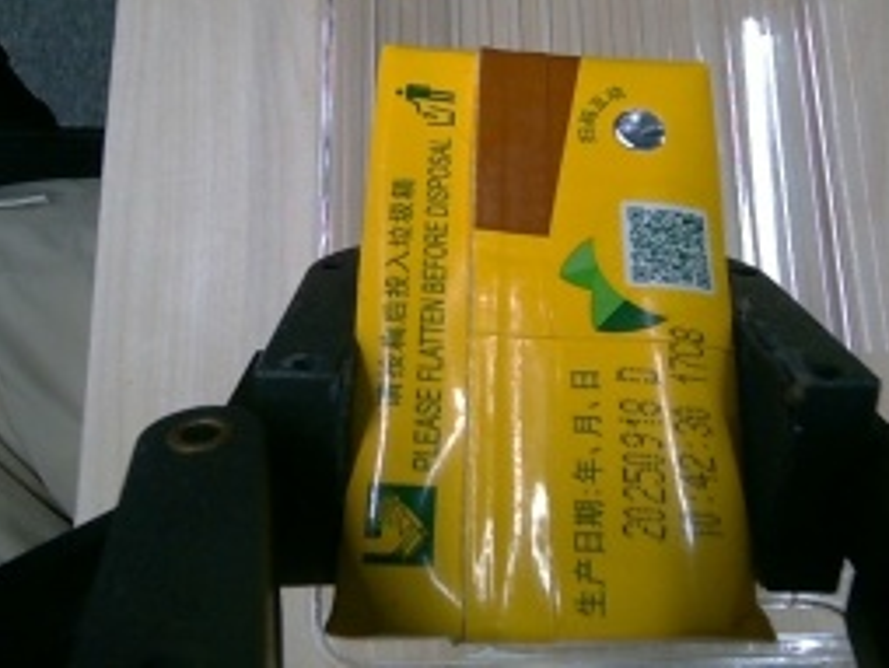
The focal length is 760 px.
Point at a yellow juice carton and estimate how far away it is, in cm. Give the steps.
Pixel: (544, 529)
Opposite edges: (357, 340), (728, 357)
Apparent span = sqrt((728 - 357)^2 + (357 - 340)^2) = 371 px
Real span: about 3.9 cm
Depth = focal length * real span / apparent span = 760 * 3.9 / 371 = 8.0 cm
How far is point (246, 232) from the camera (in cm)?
24.6
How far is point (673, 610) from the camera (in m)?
0.07
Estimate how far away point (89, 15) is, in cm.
99.0
